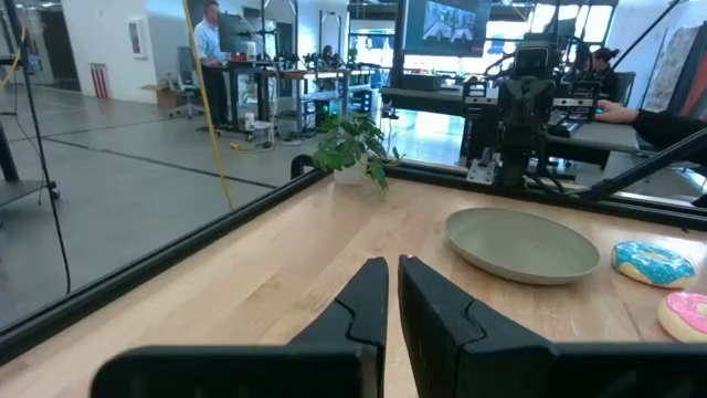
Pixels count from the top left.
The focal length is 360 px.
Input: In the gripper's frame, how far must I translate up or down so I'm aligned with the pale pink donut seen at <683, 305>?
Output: Down 16cm
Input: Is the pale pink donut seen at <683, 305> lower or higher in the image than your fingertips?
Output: Lower
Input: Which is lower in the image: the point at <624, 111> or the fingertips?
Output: The fingertips
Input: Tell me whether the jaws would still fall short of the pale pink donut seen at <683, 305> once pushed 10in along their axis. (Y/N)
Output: N
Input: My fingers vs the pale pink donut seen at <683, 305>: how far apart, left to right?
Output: Right 31cm
